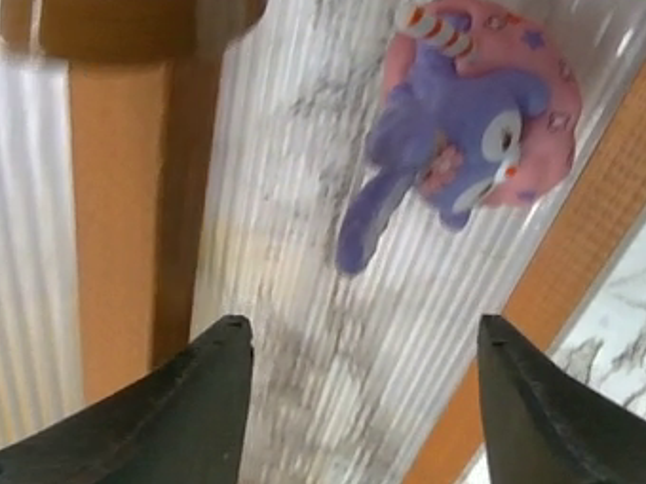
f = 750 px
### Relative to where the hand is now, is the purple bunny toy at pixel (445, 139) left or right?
Confirmed: right.

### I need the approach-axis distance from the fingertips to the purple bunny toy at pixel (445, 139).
4.7 cm or so.

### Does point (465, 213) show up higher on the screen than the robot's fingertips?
Yes.

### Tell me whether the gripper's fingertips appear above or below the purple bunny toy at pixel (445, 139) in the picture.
In the picture, the gripper's fingertips are below the purple bunny toy at pixel (445, 139).

